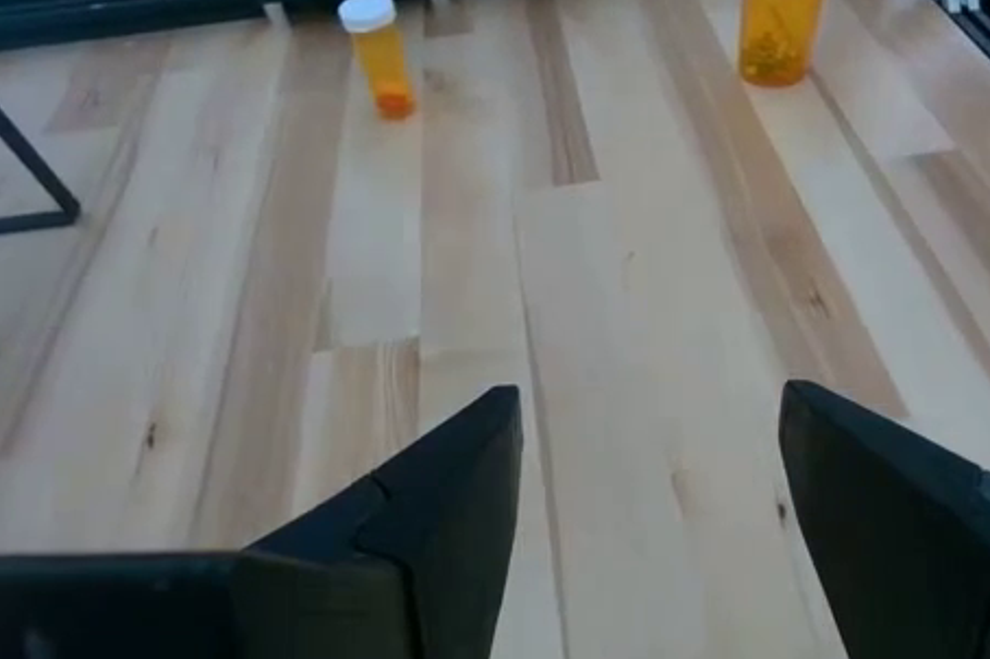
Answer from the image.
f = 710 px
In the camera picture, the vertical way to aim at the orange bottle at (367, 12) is up.
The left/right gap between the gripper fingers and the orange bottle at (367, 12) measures 12 centimetres to the left.
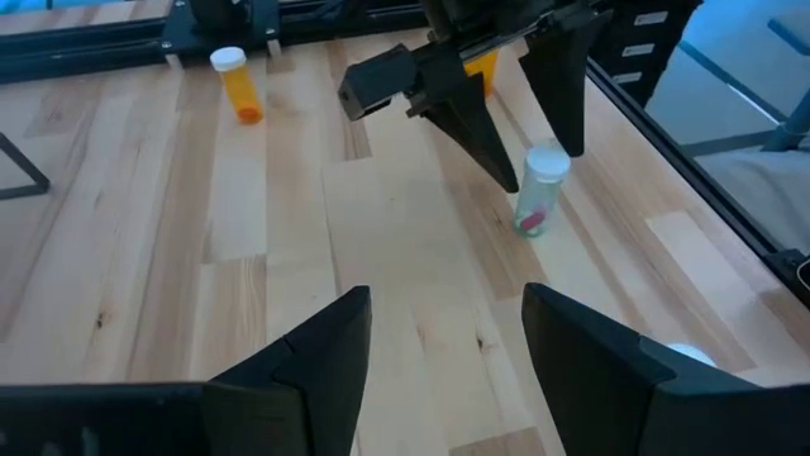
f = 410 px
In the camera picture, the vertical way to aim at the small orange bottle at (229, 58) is up.
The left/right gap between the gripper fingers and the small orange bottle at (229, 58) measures 16 centimetres to the left.
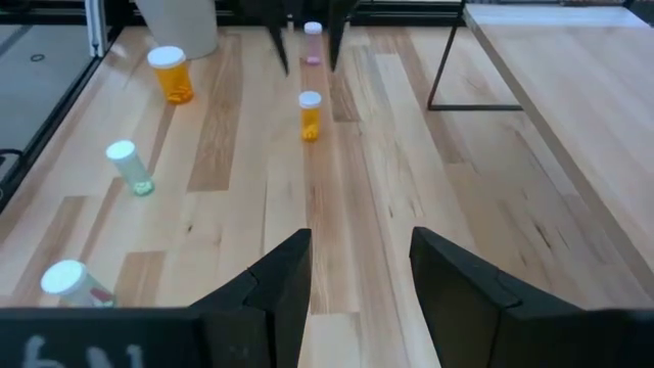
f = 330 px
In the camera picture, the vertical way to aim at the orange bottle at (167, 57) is up.
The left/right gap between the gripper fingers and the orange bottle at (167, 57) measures 23 centimetres to the left.
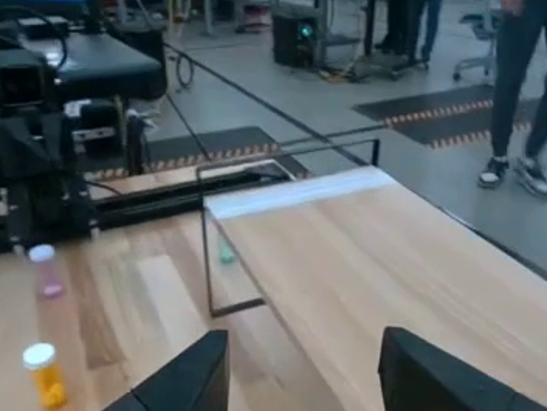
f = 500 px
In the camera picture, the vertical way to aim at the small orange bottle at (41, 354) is down.
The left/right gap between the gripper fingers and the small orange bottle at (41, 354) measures 20 centimetres to the left.
